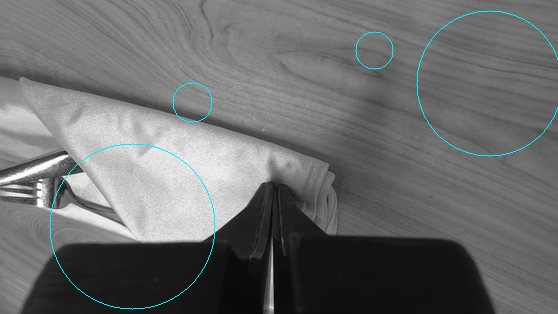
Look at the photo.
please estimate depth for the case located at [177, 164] roughly 15.8 cm
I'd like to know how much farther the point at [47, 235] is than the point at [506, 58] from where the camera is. roughly 11.8 cm
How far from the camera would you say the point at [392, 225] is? roughly 14.7 cm
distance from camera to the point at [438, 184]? roughly 13.4 cm
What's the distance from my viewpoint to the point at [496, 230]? roughly 13.4 cm
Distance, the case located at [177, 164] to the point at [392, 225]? roughly 11.6 cm
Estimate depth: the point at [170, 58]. roughly 15.1 cm
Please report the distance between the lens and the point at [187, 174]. roughly 15.9 cm
